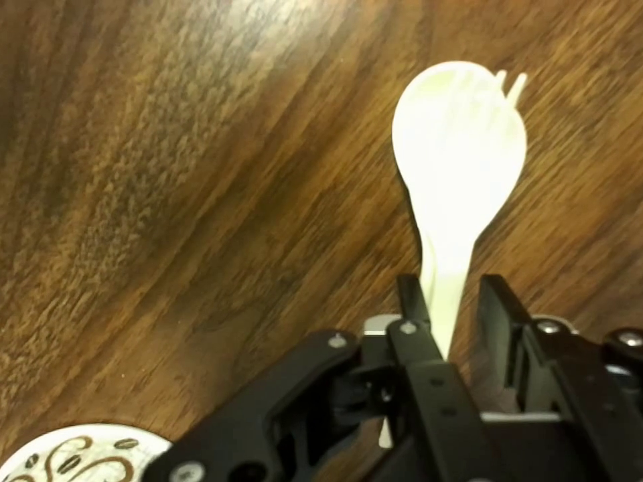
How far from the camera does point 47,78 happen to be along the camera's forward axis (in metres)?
0.160

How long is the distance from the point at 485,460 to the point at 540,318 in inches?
2.57

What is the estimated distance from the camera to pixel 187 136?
166 millimetres

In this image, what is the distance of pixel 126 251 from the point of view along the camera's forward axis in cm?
18.0

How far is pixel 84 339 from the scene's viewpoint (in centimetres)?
19.1

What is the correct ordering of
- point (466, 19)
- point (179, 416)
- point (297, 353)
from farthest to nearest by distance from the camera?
point (179, 416), point (466, 19), point (297, 353)

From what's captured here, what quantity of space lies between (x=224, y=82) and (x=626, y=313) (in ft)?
0.590

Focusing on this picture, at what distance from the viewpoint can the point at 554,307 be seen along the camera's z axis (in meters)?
0.192

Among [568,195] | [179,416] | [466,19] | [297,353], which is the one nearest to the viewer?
[297,353]

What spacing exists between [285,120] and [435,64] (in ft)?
0.172

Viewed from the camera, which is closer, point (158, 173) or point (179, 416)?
point (158, 173)

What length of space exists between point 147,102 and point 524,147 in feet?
0.413

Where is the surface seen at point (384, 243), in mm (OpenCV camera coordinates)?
(24, 1, 181)

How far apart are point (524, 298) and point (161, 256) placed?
139 mm

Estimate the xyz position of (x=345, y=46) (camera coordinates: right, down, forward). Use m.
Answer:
(0.008, -0.062, 0.157)

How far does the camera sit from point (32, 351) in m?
0.193

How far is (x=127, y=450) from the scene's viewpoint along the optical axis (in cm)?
19.8

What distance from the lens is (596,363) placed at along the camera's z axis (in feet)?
0.325

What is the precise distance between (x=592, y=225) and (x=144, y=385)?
18.5 centimetres

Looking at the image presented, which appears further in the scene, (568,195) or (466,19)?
(568,195)

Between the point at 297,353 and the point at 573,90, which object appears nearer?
the point at 297,353

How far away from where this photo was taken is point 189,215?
0.576 ft

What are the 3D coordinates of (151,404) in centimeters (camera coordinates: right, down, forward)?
(-6.7, 6.5, 20.2)
